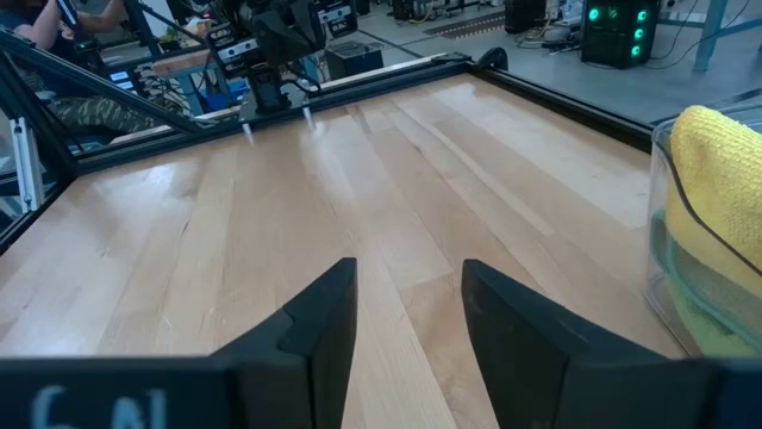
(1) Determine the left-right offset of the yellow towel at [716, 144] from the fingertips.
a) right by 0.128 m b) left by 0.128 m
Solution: a
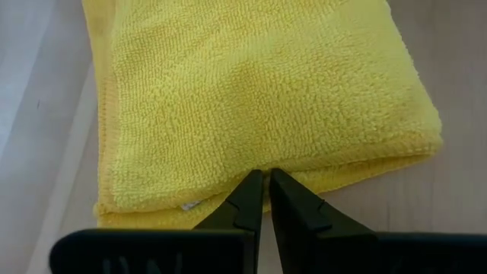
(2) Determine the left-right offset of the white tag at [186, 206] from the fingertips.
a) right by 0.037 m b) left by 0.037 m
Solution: b
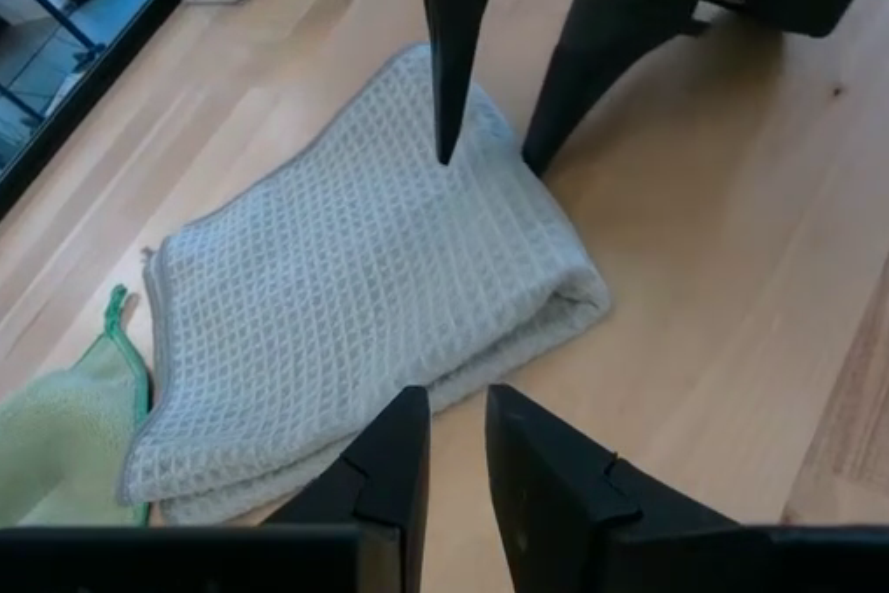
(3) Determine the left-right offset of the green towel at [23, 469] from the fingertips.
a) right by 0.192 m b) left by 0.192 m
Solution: b
